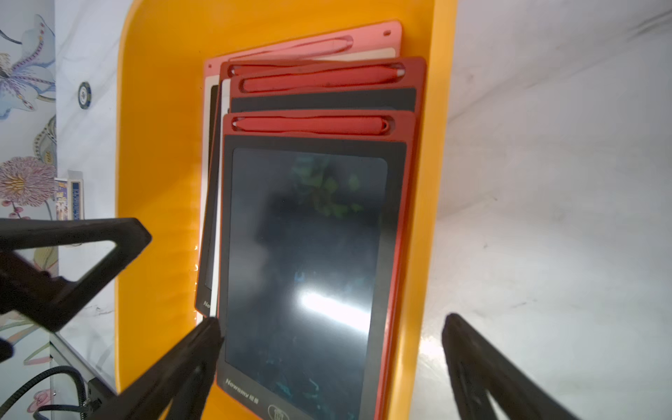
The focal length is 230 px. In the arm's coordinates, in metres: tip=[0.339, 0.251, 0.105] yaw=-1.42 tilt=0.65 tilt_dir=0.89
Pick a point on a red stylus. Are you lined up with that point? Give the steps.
Red stylus: pixel (372, 75)
Spot straight below the gripper: (363, 298)
Offset right in the picture ≈ 0.004 m
Offset up in the picture ≈ 0.116 m
Picture right, in the arm's axes = (cos(yaw), sin(yaw)) = (cos(-1.42), sin(-1.42)) = (0.150, -0.989)
Picture up, in the arm's axes = (-sin(yaw), cos(yaw)) = (0.989, 0.150)
Move = offset right · picture right + offset up · picture up = 0.004 · (0.150, -0.989) + 0.116 · (0.989, 0.150) = (0.115, 0.013) m
Goal = tip + move = (0.339, 0.251) + (0.115, 0.013) = (0.454, 0.264) m
Distance to move = √(0.115² + 0.013²) = 0.116 m
Lined up (within 0.02 m)? 0.116 ≥ 0.02, so no
